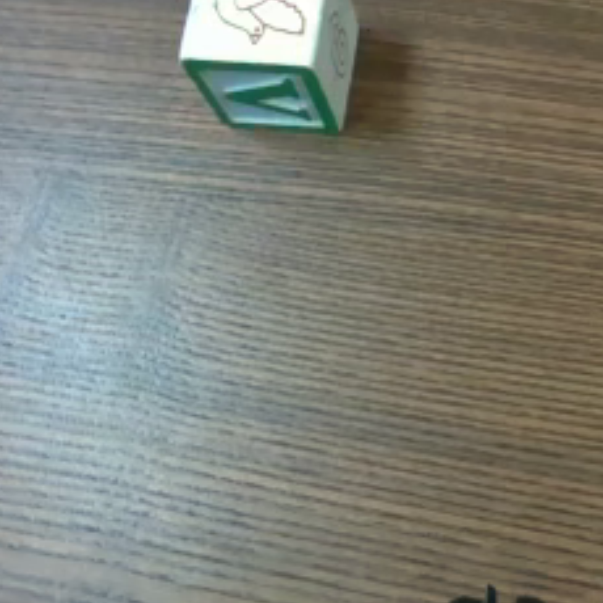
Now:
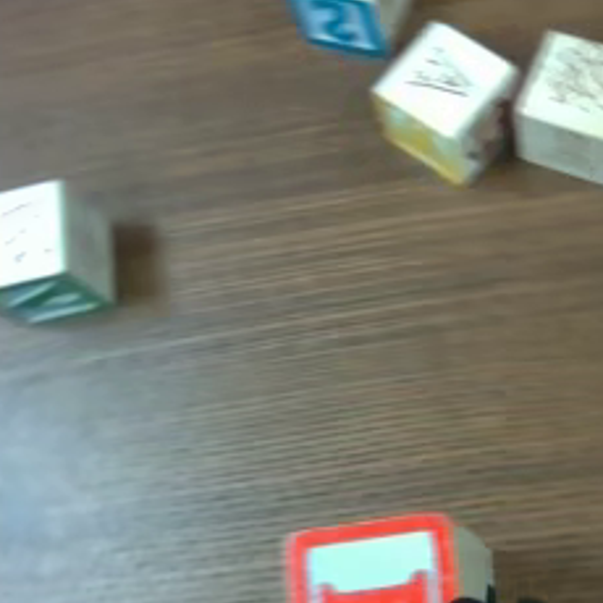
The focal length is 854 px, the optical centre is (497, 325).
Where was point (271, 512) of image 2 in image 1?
[479, 457]
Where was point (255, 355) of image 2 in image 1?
[506, 248]
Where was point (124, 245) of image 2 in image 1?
[369, 60]
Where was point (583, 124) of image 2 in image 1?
out of view
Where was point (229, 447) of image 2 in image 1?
[445, 355]
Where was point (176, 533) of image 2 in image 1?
[352, 444]
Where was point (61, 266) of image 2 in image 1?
[308, 58]
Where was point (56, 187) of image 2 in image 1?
out of view
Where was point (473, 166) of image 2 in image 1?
out of view
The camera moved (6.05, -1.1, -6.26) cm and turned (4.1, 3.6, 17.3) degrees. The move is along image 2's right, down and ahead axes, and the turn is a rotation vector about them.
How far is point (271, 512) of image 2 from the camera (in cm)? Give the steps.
Same point in image 1: (479, 457)
Lens distortion: small
Corrected for the turn = (479, 457) rotated by (-4.1, -3.6, -17.3) degrees = (475, 527)
Disparity in x = 475 − 271 = 204 px
Pixels from centre = 475 − 497 = -22 px
Depth = (focal length × move right − pixels from centre × move ahead) / disparity = (854 × 6.05 − (-22) × (-6.26)) / 204 = (5166.7 − 137.72) / 204 = 5028.98 / 204 = 24.7 cm
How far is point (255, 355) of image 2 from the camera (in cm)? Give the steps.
Same point in image 1: (506, 248)
Lens distortion: small
Corrected for the turn = (506, 248) rotated by (-4.1, -3.6, -17.3) degrees = (439, 317)
Disparity in x = 439 − 255 = 184 px
Pixels from centre = 439 − 497 = -58 px
Depth = (focal length × move right − pixels from centre × move ahead) / disparity = (854 × 6.05 − (-58) × (-6.26)) / 184 = (5166.7 − 363.08) / 184 = 4803.62 / 184 = 26.1 cm
